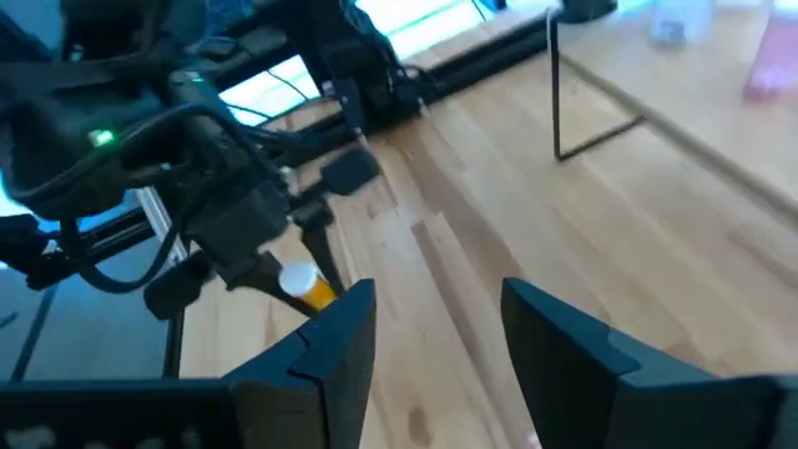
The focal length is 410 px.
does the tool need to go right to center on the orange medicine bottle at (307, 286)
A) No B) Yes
A)
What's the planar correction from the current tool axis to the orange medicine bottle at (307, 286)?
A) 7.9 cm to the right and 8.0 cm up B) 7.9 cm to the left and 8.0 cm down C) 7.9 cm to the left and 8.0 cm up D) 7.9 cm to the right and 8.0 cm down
B)
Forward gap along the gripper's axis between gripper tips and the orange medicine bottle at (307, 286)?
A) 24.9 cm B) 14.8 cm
B)
